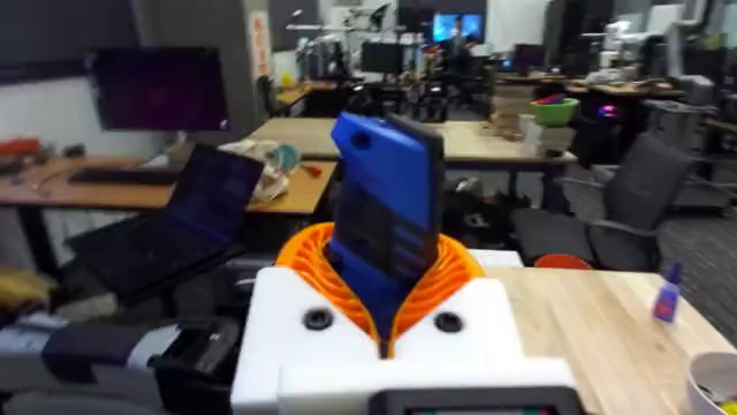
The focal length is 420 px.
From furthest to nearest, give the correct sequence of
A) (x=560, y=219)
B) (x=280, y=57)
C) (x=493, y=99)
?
1. (x=280, y=57)
2. (x=493, y=99)
3. (x=560, y=219)

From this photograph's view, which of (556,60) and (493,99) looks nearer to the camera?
(493,99)

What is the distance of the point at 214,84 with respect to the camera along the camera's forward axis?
1721mm

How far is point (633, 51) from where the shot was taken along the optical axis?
4.64 m

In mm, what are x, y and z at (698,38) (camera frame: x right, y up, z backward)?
(3077, 1546, -3988)

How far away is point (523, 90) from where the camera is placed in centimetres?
235.7

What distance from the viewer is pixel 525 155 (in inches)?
84.17

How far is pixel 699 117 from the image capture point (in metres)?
3.36

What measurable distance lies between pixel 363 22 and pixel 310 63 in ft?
2.94

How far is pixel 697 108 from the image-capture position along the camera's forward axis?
3352mm

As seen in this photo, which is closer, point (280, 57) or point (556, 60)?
point (280, 57)

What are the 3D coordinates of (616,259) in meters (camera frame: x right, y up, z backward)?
(0.864, -0.208, -1.499)

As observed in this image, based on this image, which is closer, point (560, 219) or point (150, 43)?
point (560, 219)

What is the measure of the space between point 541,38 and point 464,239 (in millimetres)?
4548

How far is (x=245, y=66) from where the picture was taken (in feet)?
9.24

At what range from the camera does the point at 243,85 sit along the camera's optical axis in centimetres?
286.0

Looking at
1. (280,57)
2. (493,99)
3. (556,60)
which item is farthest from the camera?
(556,60)

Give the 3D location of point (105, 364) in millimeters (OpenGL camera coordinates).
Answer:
(-243, -148, -381)

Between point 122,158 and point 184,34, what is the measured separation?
49.95 inches

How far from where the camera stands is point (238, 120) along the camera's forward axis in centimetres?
293.5

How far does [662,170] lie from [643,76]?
11.894 ft

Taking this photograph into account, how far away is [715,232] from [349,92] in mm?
3011

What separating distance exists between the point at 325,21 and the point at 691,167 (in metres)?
4.25
